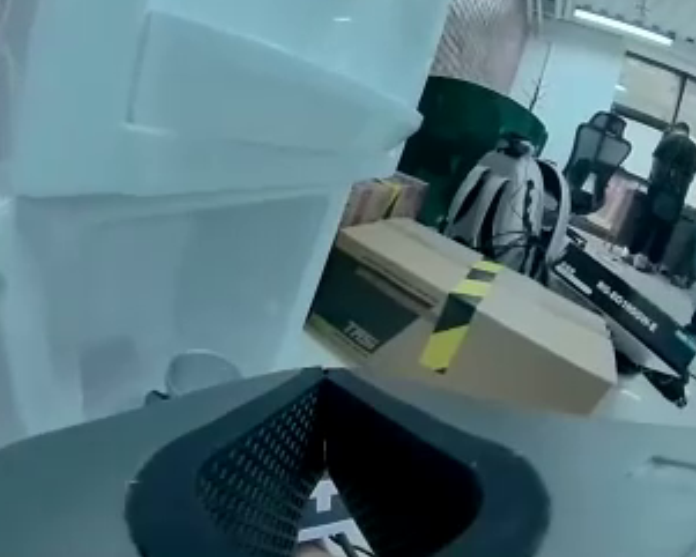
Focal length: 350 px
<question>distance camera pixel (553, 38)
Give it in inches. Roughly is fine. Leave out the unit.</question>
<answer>135</answer>
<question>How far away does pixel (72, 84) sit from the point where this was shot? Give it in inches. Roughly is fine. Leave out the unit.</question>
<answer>2</answer>
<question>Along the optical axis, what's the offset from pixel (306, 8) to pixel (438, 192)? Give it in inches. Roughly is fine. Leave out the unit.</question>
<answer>51</answer>
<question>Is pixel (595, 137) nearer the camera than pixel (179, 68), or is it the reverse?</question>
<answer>pixel (179, 68)</answer>
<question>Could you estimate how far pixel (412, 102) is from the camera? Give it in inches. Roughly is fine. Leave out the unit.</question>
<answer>11</answer>
